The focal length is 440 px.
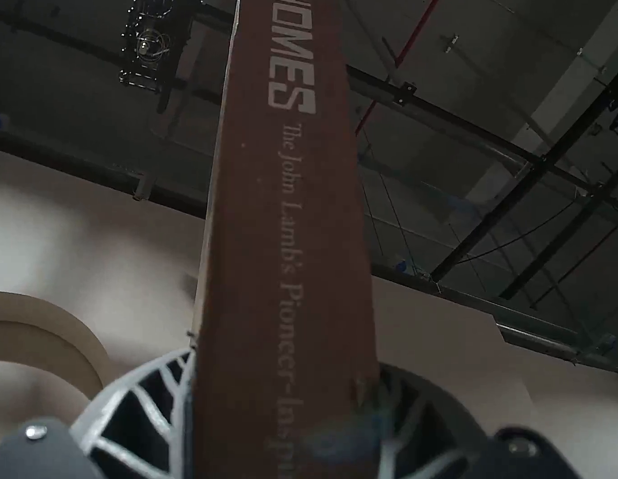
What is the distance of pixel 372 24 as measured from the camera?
12.473 feet

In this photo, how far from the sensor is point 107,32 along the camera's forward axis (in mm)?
3333

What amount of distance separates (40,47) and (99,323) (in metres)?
2.969

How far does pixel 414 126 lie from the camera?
13.478 ft

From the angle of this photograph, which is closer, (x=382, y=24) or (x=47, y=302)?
(x=47, y=302)

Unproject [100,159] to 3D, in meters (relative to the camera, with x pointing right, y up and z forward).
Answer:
(-1.106, 0.424, 2.239)

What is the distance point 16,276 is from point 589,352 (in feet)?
12.686

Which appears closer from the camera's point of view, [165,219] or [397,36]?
[165,219]

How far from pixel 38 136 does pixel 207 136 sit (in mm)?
1861

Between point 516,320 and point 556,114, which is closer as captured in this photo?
point 516,320

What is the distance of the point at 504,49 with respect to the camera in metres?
3.968

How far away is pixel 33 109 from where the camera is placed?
3589 mm

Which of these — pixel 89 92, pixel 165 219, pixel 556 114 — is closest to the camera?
pixel 165 219

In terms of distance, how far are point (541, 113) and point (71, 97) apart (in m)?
4.406

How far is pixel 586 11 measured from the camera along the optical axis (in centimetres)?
368.2

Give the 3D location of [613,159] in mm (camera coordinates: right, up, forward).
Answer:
(3429, 885, 4730)

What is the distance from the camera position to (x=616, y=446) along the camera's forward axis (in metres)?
2.788

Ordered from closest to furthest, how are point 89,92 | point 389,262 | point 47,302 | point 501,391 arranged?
point 47,302 → point 501,391 → point 389,262 → point 89,92

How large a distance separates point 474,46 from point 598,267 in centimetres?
312.1

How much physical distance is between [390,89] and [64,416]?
1813mm

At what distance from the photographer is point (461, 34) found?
389.6 cm

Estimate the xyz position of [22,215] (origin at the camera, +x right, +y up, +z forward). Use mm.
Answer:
(-1237, 103, 1763)

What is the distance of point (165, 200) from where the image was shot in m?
2.268
